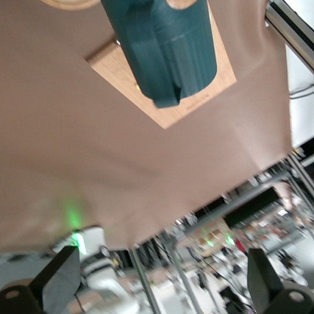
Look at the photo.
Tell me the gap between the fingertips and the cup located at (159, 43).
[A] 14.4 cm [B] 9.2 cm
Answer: [A] 14.4 cm
